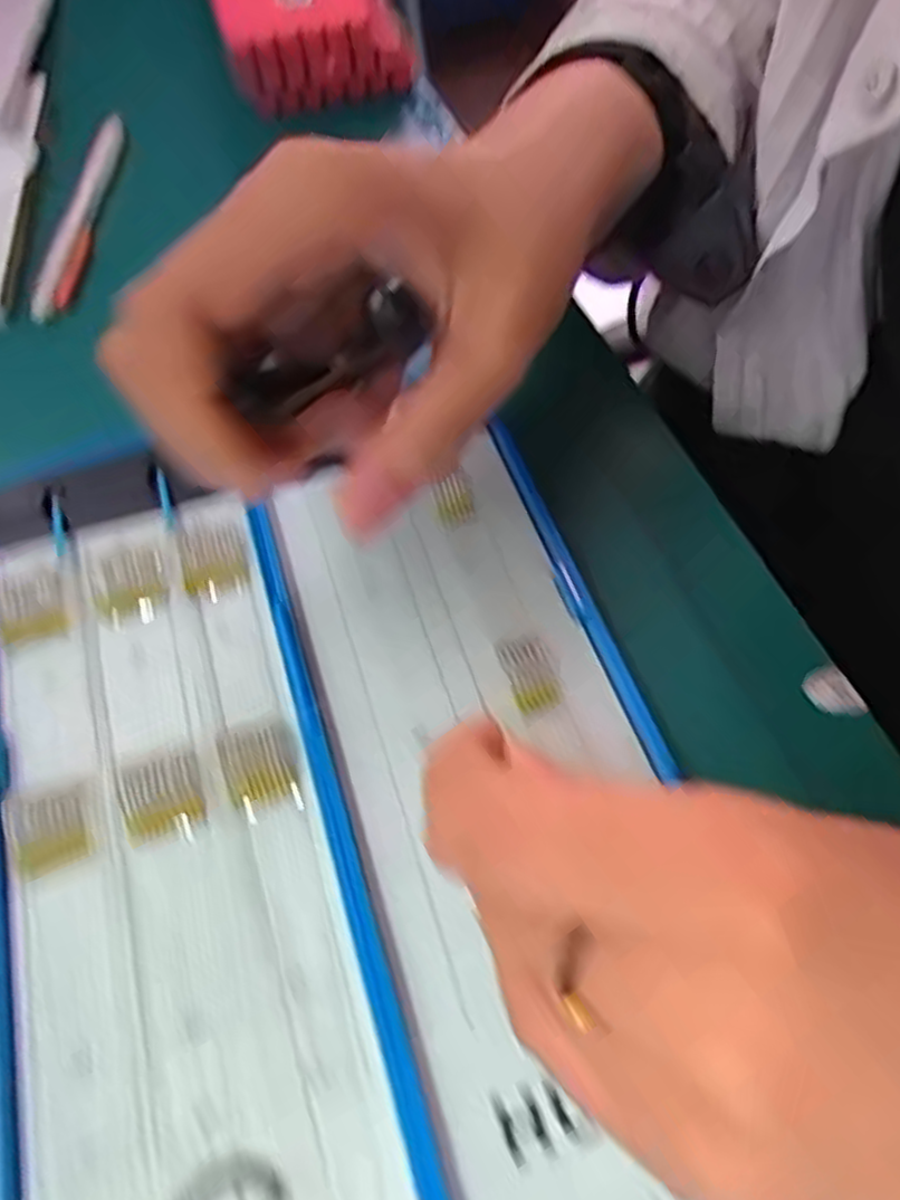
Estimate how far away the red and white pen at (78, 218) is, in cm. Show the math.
Edges: (122, 120), (41, 324)
Actual size across the view: about 9.4 cm
Apparent size = sqrt((122 - 41)^2 + (324 - 120)^2) = 219 px
Focal length: about 830 px
Distance = focal length * actual size / apparent size = 830 * 9.4 / 219 = 35.6 cm
